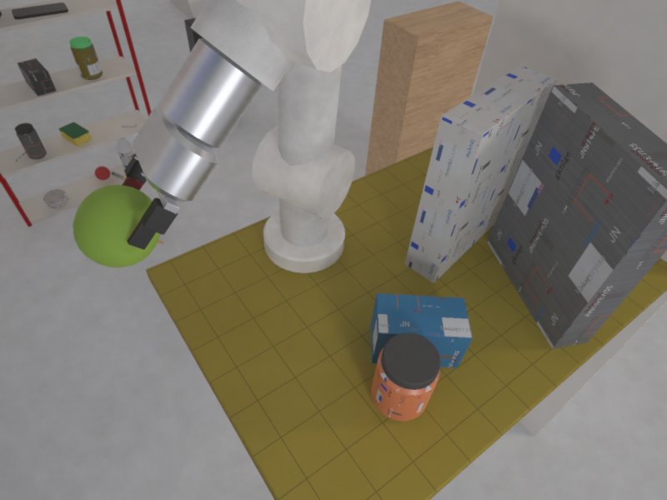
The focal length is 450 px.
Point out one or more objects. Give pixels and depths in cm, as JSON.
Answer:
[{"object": "jar", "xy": [405, 376], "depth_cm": 51.3}, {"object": "box", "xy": [583, 212], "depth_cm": 56.7}]

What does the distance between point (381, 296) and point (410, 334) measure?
0.267 feet

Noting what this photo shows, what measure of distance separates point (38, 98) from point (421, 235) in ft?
4.857

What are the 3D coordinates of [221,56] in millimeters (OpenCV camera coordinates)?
(-86, -149, 349)

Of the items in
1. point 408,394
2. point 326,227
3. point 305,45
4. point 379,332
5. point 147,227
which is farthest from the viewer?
point 326,227

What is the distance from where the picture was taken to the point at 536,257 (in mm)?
671

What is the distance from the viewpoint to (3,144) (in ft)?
6.919

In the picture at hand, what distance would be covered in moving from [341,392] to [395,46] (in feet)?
4.078

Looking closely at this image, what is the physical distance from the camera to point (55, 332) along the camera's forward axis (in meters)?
1.451

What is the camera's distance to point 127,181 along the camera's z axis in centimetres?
42.9

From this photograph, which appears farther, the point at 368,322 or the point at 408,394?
the point at 368,322

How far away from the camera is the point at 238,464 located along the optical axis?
1208 mm

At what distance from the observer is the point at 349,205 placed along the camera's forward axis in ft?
2.809

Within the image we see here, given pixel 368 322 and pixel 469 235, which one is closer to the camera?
pixel 368 322

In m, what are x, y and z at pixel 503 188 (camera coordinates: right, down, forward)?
(0.278, -0.100, 0.745)

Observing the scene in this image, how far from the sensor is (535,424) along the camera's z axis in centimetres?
127.0

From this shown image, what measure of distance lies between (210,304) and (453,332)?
0.357 metres

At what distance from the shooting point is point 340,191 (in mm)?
672
